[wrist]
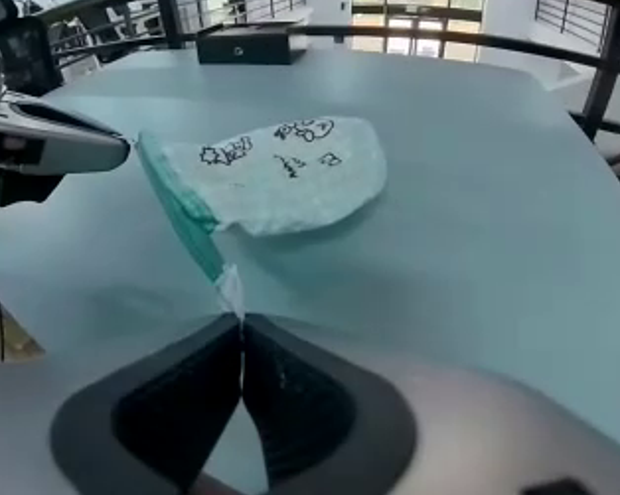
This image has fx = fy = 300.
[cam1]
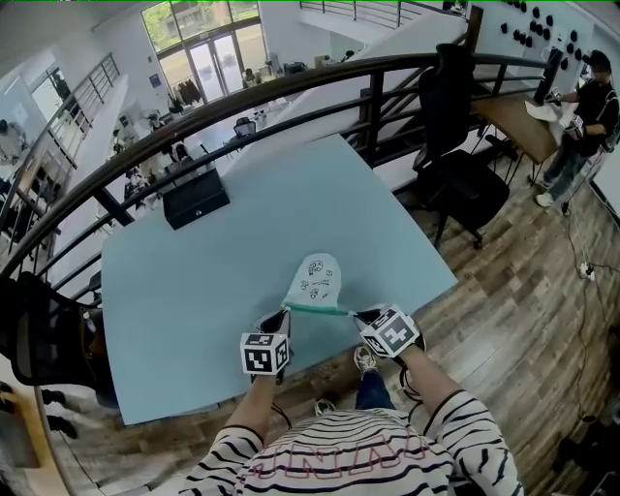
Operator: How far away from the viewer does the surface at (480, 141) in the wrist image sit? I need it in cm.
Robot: 38.5
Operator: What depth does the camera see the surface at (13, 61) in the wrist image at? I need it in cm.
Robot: 61.7
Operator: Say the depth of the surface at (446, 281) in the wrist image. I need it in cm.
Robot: 24.4
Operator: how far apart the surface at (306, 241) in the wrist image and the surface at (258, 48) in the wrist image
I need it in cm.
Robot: 53.6
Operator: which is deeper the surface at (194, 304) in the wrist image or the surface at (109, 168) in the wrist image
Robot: surface at (194, 304) in the wrist image
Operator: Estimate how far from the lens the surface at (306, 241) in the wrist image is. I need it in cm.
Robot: 26.4
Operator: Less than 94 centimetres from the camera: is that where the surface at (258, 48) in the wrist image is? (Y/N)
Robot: Y
